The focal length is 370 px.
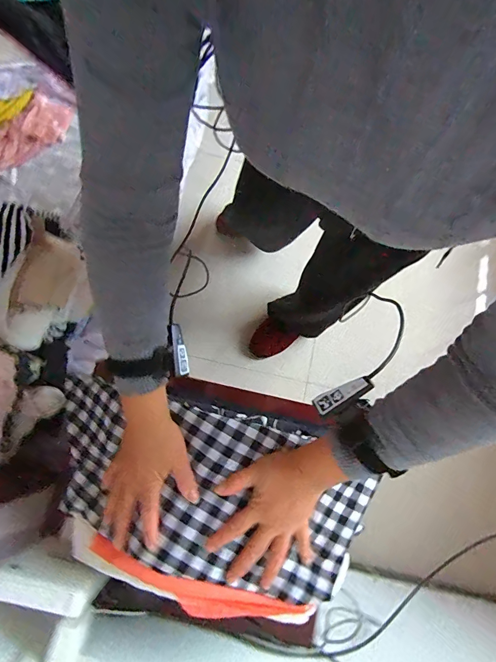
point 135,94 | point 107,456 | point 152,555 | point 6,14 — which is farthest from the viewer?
point 6,14

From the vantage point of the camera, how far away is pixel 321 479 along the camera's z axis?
41.2 cm

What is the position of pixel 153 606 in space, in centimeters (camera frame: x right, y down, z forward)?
(-15.1, 43.9, 56.3)

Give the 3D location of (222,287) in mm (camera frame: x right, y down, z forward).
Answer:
(-93, -151, 1300)

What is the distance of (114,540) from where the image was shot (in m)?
0.425

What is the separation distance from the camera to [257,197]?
3.381 feet

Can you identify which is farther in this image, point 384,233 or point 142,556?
point 142,556

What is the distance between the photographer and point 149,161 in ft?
1.008

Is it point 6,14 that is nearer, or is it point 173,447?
point 173,447

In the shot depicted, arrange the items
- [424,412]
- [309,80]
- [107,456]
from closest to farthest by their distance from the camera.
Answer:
[309,80] < [424,412] < [107,456]

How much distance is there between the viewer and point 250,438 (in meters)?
0.447

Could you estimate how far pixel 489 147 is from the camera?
20.0 cm

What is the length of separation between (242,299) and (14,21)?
981 mm

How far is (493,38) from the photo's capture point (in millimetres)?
161

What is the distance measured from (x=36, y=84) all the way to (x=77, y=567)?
1.034 m

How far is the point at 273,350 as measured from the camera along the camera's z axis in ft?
4.092

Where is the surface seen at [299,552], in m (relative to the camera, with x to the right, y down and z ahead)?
(0.062, 0.270, 0.440)

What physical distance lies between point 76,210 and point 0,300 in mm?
374

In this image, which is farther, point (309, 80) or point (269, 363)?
point (269, 363)

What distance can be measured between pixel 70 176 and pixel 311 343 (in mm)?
862

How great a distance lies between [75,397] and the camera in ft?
1.715

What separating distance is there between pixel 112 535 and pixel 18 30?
1239 mm

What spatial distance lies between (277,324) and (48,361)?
29.16 inches
